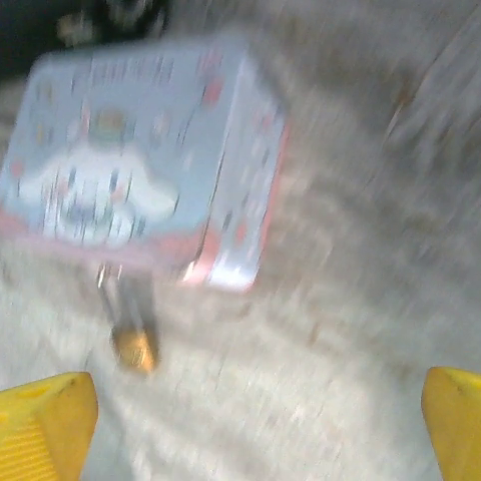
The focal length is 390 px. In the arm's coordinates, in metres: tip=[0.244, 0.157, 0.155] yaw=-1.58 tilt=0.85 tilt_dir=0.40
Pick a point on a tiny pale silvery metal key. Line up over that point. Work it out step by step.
Tiny pale silvery metal key: at (132, 320)
Spot straight below the gripper: (363, 372)
Offset right in the image ≈ -0.162 m
Offset up in the image ≈ 0.037 m
Image right, in the arm's axes = (cos(yaw), sin(yaw)) = (cos(-1.58), sin(-1.58)) = (-0.009, -1.000)
Image up, in the arm's axes = (-sin(yaw), cos(yaw)) = (1.000, -0.009)
Move = offset right × image right + offset up × image up = -0.162 × (-0.009, -1.000) + 0.037 × (1.000, -0.009) = (0.038, 0.162) m
New position = tip + move = (0.244, 0.157) + (0.038, 0.162) = (0.282, 0.319) m
Distance to move = √(0.038² + 0.162²) = 0.166 m
Lined up before moving (within 0.02 m)? 0.166 ≥ 0.02, so no
